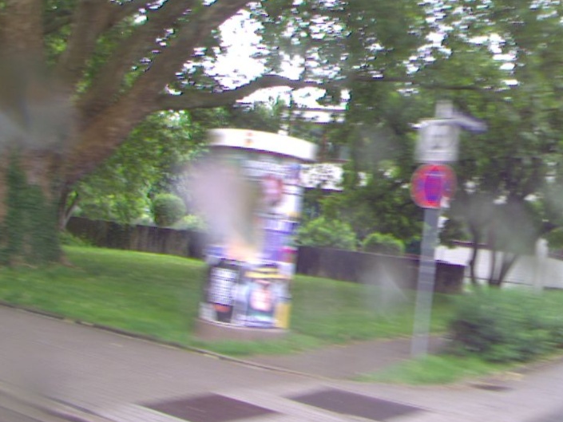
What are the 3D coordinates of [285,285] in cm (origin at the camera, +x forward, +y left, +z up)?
(1129, -8, -102)

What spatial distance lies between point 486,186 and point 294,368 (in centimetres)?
2149

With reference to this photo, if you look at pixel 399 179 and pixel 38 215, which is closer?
pixel 38 215

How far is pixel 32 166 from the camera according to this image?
1689cm

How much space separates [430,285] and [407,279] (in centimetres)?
108

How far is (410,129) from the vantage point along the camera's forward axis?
82.6ft

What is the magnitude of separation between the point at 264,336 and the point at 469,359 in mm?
3251

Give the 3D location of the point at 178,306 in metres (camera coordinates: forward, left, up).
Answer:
(14.25, 1.76, -1.64)

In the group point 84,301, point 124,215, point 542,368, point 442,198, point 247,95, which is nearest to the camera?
point 442,198

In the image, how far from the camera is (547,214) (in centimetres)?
2957

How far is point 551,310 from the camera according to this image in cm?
1468

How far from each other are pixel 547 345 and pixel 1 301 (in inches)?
367

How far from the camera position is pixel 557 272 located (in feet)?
119

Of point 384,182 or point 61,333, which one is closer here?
point 61,333

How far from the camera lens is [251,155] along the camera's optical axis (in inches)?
435

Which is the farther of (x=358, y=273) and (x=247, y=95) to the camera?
(x=358, y=273)

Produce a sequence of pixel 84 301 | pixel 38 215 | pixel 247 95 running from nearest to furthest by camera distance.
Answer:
pixel 84 301 → pixel 38 215 → pixel 247 95

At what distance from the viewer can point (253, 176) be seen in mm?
11030

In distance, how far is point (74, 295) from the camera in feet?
46.2

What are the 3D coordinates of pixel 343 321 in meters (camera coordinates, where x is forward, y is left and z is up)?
(14.91, -1.19, -2.02)

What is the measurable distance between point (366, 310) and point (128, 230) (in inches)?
910

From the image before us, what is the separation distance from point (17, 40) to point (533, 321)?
37.8 feet

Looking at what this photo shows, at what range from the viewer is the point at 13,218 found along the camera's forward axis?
55.2 ft
